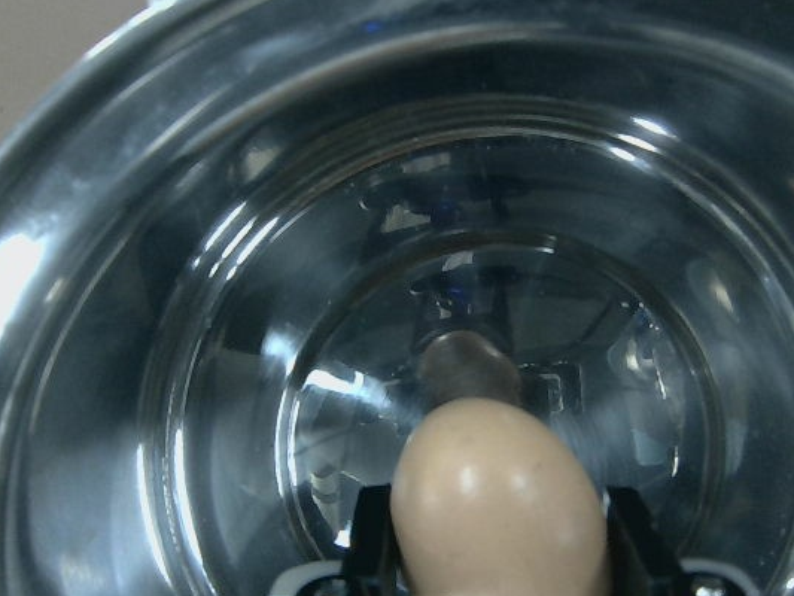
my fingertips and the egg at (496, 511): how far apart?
4 cm
